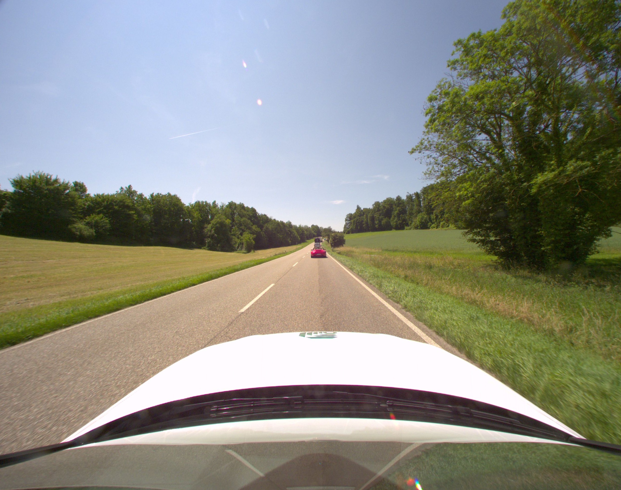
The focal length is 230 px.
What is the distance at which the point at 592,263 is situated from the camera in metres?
19.3

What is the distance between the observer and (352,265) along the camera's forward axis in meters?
15.5

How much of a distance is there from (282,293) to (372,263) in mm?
16461

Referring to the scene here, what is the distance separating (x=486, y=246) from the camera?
868 inches

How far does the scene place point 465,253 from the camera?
31838mm

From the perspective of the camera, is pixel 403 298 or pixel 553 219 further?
pixel 553 219

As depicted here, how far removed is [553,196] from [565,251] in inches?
165

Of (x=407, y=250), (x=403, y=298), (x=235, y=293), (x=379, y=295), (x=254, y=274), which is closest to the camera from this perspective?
(x=403, y=298)

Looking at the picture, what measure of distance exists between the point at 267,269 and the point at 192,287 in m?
7.03

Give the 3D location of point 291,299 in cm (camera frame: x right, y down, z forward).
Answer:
(-66, 158, 664)

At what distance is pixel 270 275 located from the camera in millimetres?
12867

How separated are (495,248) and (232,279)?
839 inches

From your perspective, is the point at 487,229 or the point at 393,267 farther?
the point at 487,229

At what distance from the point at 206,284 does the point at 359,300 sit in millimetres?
7555

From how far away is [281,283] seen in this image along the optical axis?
9726 millimetres

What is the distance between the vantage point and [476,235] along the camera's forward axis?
2117cm

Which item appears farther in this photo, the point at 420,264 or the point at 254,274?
the point at 420,264

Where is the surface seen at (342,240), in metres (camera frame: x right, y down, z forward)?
(9.23, -0.96, 76.24)

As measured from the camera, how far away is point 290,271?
14.1 metres

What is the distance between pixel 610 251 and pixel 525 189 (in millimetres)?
20954

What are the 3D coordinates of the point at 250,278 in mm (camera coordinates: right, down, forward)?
(-3336, 1773, 12115)

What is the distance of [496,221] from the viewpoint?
2065 centimetres

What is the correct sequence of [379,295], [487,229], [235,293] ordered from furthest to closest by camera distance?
1. [487,229]
2. [235,293]
3. [379,295]
